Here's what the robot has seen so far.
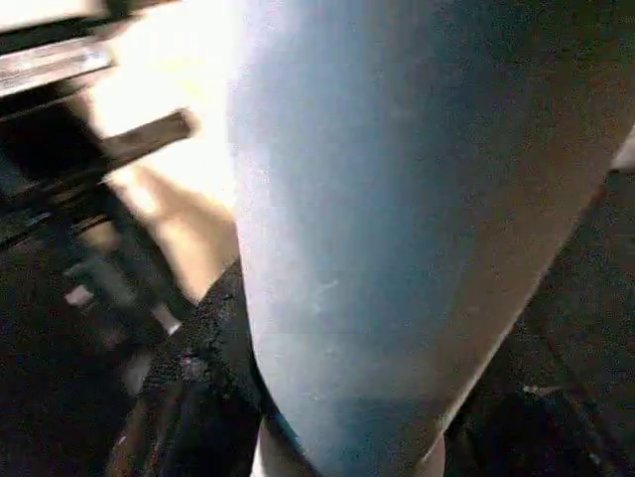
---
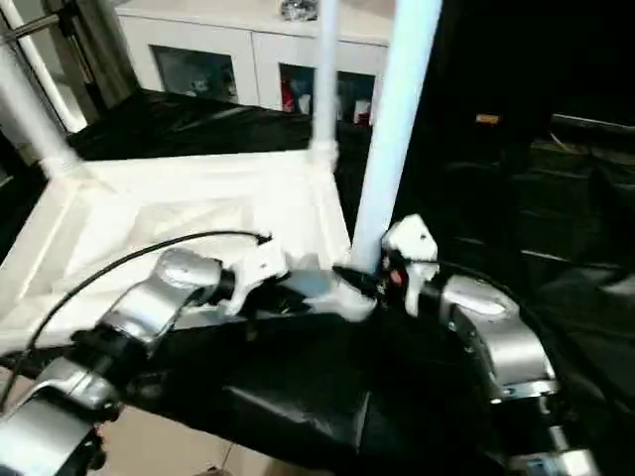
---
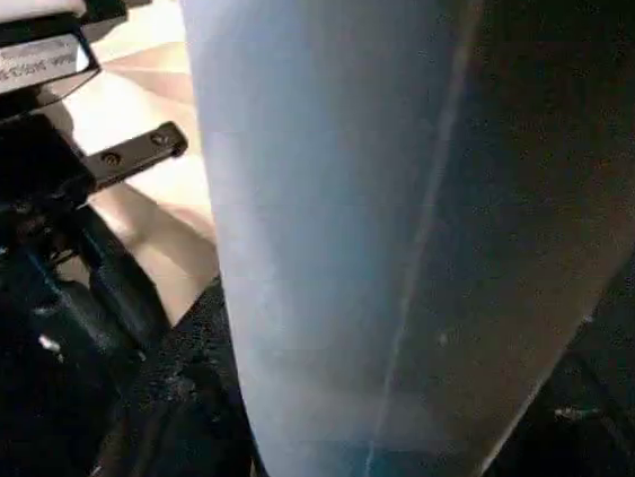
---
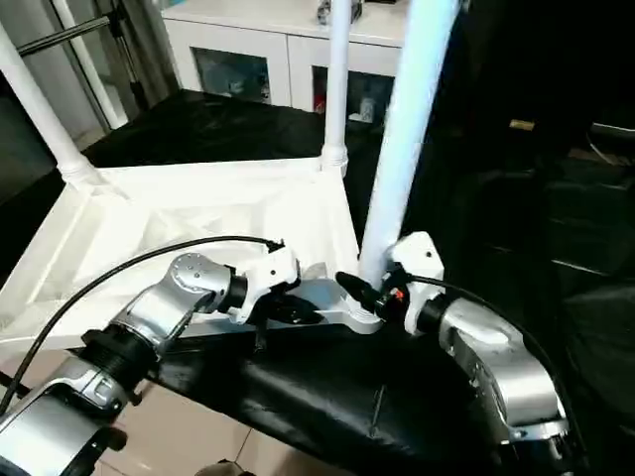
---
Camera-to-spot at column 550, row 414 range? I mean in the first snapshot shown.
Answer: 6.6 centimeters
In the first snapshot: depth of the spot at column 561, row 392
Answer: 6.8 centimeters
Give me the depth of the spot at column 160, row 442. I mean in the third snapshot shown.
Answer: 6.1 centimeters
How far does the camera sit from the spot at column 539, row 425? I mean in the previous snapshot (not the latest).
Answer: 7.0 centimeters
